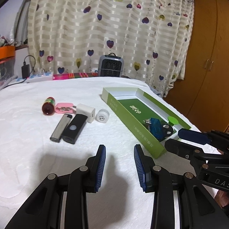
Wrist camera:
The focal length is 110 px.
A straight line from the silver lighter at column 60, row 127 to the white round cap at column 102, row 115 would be 9.2cm long.
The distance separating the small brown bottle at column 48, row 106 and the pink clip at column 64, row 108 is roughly 4.0cm.
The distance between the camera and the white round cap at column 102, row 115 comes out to 23.5cm.
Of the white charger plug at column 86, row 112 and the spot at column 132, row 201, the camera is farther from the white charger plug at column 86, row 112.
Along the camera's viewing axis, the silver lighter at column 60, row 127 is 19.5cm out.
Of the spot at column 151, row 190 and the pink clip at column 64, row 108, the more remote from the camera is the pink clip at column 64, row 108.
